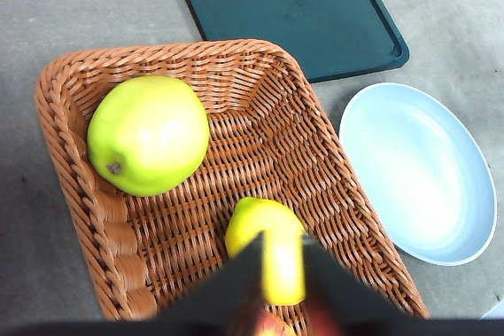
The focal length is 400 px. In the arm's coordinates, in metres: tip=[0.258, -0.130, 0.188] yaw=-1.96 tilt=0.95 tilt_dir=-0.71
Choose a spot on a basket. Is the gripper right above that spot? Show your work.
Basket: pixel (259, 63)
Spot straight below the gripper: (176, 324)
Gap right in the picture ≈ 0.032 m
Gap up in the picture ≈ 0.199 m
Picture right, in the arm's axes = (cos(yaw), sin(yaw)) = (cos(-1.96), sin(-1.96)) = (-0.379, -0.925)
Picture up, in the arm's axes = (-sin(yaw), cos(yaw)) = (0.925, -0.379)
Move = gap right * picture right + gap up * picture up = 0.032 * (-0.379, -0.925) + 0.199 * (0.925, -0.379) = (0.172, -0.105) m
Goal = tip + move = (0.258, -0.130) + (0.172, -0.105) = (0.430, -0.235) m
Length of the move = sqrt(0.172^2 + (-0.105)^2) = 0.202 m
Lined up (within 0.02 m)? 0.202 >= 0.02, so no
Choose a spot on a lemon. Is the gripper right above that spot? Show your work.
Lemon: pixel (253, 218)
Spot straight below the gripper: (176, 324)
Gap right in the picture ≈ 0.031 m
Gap up in the picture ≈ 0.058 m
Picture right, in the arm's axes = (cos(yaw), sin(yaw)) = (cos(-1.96), sin(-1.96)) = (-0.379, -0.925)
Picture up, in the arm's axes = (-sin(yaw), cos(yaw)) = (0.925, -0.379)
Move = gap right * picture right + gap up * picture up = 0.031 * (-0.379, -0.925) + 0.058 * (0.925, -0.379) = (0.042, -0.051) m
Goal = tip + move = (0.258, -0.130) + (0.042, -0.051) = (0.300, -0.181) m
Length of the move = sqrt(0.042^2 + (-0.051)^2) = 0.066 m
Lined up (within 0.02 m)? 0.066 >= 0.02, so no
